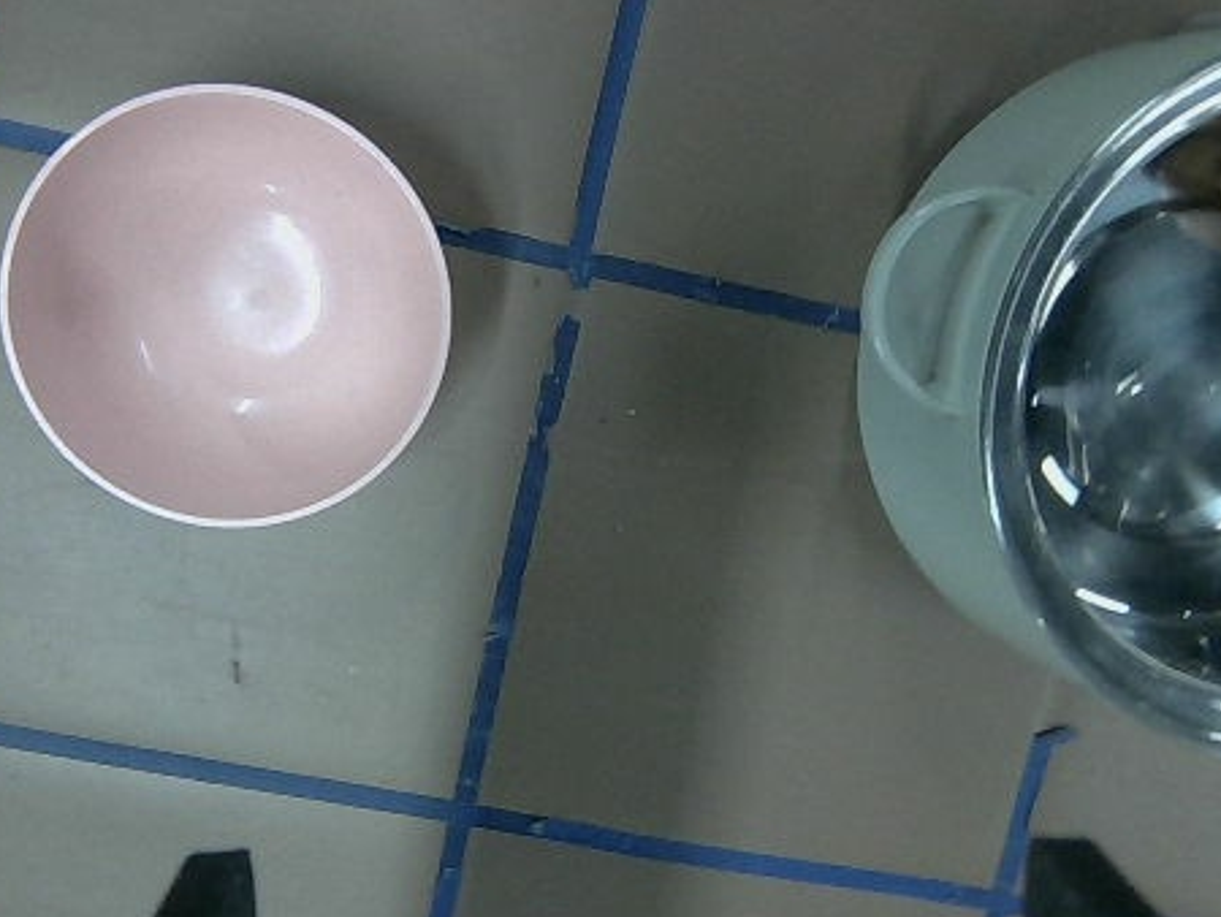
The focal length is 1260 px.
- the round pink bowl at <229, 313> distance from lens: 49 centimetres.
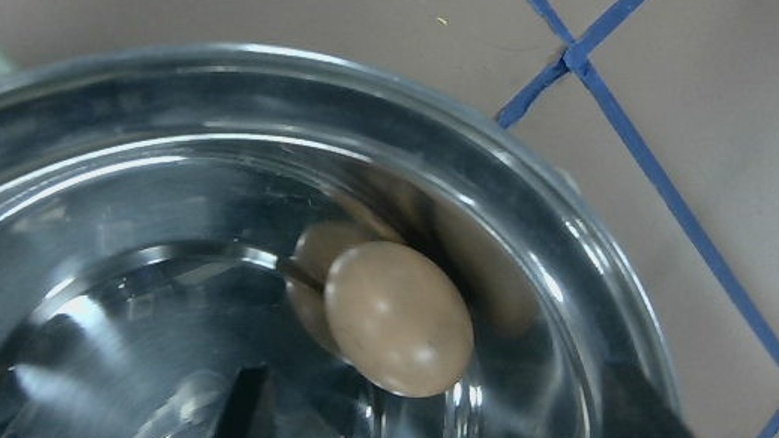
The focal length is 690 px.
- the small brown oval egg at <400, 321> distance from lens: 22 centimetres.
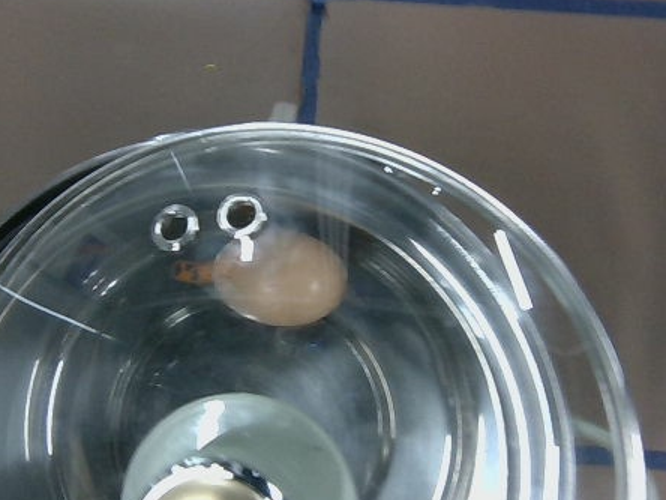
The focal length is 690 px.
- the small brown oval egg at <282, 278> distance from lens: 29 centimetres.
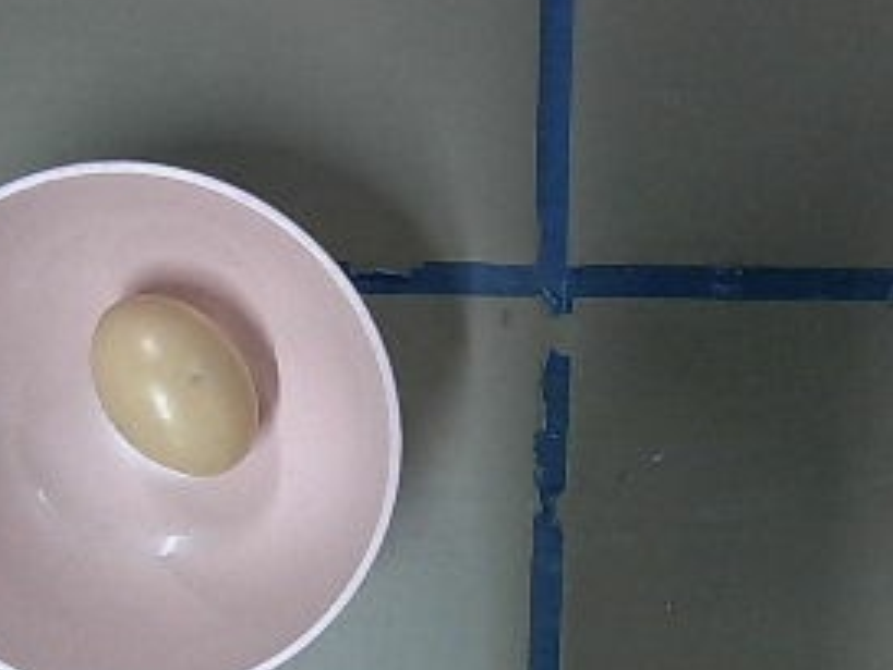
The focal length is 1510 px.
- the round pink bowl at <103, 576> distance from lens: 47 centimetres.
